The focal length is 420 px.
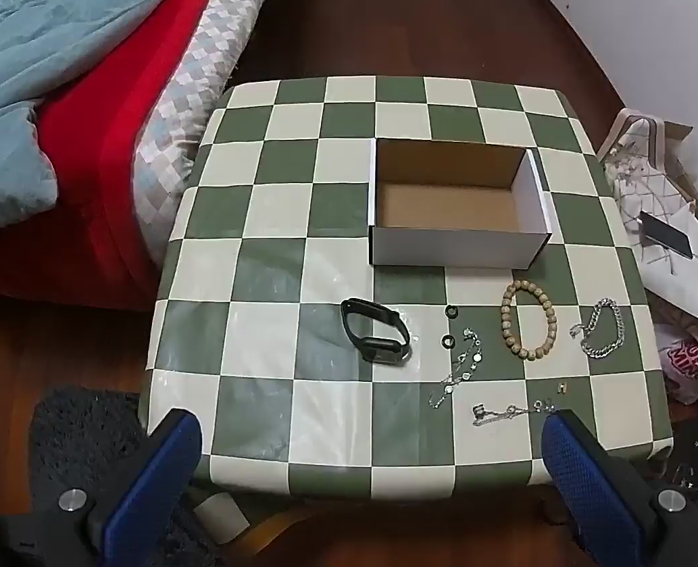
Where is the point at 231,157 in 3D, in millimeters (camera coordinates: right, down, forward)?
(-159, -169, 527)

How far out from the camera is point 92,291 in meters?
0.661

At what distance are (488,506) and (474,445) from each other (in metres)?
0.469

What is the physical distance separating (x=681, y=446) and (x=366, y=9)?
1935mm

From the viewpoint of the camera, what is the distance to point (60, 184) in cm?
48.8

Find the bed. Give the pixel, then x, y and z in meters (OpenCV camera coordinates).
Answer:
[114,60], at (-0.441, -0.415, 0.602)

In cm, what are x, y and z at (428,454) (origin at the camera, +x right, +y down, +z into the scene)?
(7.1, 15.5, 35.0)

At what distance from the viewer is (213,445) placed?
360mm

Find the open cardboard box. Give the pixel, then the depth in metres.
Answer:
(457, 236), 0.386 metres

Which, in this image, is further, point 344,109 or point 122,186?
point 344,109

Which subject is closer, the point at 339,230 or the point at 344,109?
the point at 339,230

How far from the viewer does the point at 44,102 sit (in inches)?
21.63

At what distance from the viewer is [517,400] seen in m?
0.367

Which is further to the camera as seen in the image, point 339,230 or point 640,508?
point 339,230

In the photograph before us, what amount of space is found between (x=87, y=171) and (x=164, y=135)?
0.127m

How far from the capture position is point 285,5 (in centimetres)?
159.8

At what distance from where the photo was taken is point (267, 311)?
16.65 inches

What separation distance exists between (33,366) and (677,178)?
69.86 inches

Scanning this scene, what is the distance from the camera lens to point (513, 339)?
0.390 m
